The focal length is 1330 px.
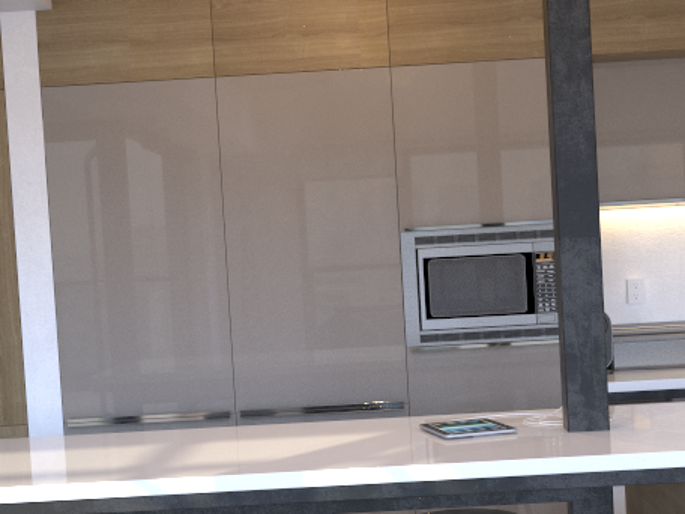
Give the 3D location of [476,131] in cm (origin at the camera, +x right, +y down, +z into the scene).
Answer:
(46, -43, 457)

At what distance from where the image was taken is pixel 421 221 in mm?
4580

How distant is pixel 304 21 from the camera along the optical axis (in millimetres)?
4593

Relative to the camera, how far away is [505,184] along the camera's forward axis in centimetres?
457

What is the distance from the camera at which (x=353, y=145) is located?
181 inches

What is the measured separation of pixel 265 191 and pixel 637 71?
1395 mm

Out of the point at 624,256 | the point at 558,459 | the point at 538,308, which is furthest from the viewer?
the point at 624,256

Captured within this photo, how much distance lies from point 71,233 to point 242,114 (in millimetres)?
719

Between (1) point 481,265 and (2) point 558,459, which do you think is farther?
(1) point 481,265

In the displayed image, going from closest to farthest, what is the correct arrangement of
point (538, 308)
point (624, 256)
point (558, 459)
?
point (558, 459) < point (538, 308) < point (624, 256)

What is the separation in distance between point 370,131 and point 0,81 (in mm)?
1280

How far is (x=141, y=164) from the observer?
15.2 feet

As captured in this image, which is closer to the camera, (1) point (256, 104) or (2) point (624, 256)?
(1) point (256, 104)

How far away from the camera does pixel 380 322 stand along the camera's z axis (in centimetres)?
459

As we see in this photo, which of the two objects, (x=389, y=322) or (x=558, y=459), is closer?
(x=558, y=459)

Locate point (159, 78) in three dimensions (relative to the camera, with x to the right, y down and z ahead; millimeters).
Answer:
(-624, -608, 4613)

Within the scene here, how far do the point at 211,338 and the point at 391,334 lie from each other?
2.05 feet

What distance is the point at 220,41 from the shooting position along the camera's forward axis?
460 cm

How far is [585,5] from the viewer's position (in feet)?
10.4

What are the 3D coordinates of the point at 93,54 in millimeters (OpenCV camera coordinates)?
(-850, -690, 4622)

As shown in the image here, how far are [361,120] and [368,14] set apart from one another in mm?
363

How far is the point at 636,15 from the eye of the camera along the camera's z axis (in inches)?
179

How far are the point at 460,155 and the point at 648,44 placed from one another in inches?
29.2
